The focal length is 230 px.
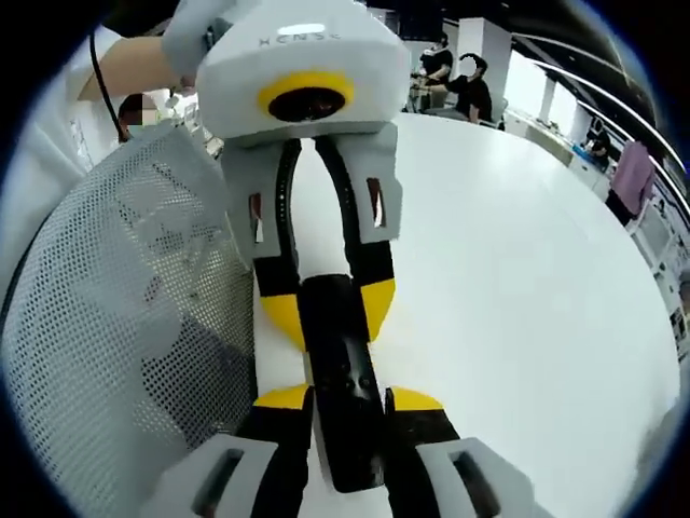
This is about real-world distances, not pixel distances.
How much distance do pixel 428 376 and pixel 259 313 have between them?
0.141 metres

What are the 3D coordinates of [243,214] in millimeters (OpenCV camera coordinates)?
(-55, -33, 111)

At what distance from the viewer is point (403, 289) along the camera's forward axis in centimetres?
19.0

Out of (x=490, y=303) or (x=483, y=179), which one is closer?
(x=490, y=303)

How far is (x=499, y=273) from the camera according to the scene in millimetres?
197

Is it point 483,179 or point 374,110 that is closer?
point 374,110

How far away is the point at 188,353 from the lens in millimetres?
135

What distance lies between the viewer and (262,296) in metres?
0.133

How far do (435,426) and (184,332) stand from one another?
0.570 ft

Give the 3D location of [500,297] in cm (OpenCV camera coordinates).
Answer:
(14.9, 2.0, 18.1)

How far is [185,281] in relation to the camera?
0.518ft

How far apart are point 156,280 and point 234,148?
119mm

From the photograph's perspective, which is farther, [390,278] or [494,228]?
[494,228]

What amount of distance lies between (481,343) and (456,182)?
254 mm

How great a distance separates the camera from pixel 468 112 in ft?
4.188

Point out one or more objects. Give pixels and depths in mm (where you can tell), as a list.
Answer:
- mesh chair [119, 313]
- remote [343, 399]: 113 mm

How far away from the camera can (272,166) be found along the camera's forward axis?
0.338ft

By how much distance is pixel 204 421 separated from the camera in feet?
0.387
